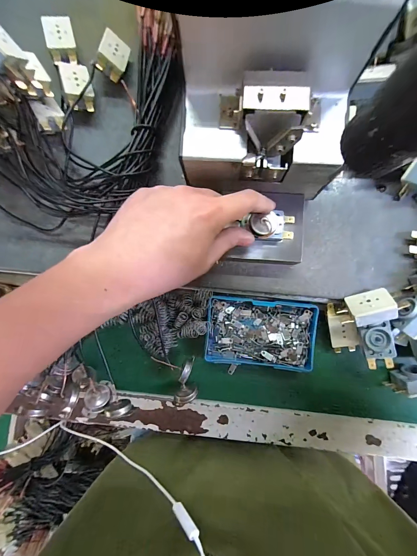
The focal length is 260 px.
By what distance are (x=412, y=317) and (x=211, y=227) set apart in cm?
21.1

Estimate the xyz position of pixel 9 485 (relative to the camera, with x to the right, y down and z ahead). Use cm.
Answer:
(-44.0, 45.8, 57.9)

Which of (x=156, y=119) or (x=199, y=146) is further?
(x=156, y=119)

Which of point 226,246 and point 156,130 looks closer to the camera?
point 226,246

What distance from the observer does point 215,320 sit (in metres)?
0.290

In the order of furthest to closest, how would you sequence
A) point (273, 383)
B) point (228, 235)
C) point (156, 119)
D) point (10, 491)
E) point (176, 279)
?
point (10, 491) > point (273, 383) > point (156, 119) > point (228, 235) > point (176, 279)

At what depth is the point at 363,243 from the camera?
27.2cm

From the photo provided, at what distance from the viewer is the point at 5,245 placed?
29.0cm

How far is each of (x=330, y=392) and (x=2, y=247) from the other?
40.4 cm

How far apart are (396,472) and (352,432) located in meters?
0.324

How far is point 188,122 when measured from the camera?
203mm

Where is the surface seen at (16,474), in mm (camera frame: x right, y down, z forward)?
(-442, 452, 601)

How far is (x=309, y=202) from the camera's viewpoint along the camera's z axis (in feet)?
0.908

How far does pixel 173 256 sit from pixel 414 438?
33.4cm

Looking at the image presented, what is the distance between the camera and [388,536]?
0.756 ft

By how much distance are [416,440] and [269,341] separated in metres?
0.194

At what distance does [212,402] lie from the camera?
0.299 metres

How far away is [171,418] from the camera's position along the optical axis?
0.984 ft

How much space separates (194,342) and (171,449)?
13.9cm

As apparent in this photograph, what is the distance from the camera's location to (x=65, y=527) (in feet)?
0.732

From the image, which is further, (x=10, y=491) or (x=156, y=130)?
(x=10, y=491)

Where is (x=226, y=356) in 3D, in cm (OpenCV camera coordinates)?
(2.0, 8.7, 29.1)

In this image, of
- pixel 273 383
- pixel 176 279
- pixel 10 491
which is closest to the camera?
pixel 176 279
